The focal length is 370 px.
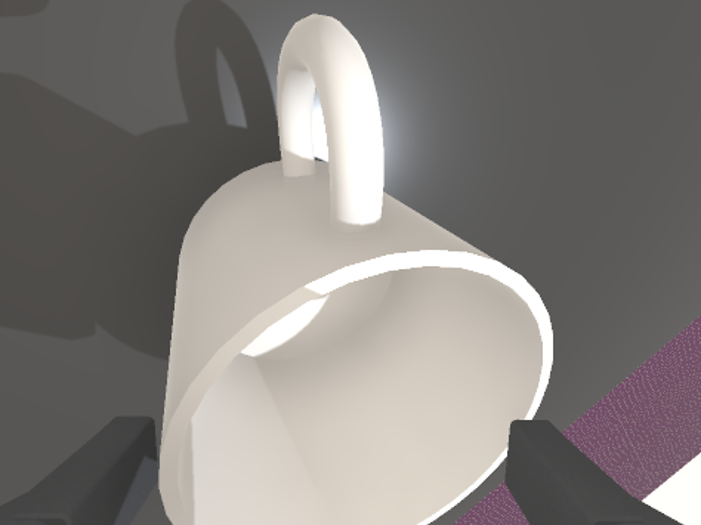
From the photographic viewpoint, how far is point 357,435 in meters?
0.13

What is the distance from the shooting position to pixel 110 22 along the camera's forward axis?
98 mm

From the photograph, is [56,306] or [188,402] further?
[56,306]

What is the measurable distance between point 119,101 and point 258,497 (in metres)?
0.12

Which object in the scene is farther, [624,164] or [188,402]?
[624,164]

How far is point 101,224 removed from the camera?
0.384ft

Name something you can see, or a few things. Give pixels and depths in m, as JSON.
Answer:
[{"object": "mug", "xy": [351, 364], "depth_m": 0.156}]

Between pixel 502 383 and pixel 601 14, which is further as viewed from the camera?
pixel 601 14

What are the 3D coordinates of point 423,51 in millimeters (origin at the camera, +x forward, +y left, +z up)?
(131, -25, 74)

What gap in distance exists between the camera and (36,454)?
0.14m

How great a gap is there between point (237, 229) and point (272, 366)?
8.6 cm

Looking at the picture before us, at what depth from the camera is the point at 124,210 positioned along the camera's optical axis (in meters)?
0.12

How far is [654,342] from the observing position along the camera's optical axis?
0.28 meters

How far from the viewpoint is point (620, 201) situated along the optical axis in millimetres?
201

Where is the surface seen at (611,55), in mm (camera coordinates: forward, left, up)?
(159, -109, 87)

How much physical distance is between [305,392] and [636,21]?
0.20 meters

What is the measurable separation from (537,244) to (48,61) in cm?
20.6

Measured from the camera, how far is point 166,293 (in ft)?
0.44
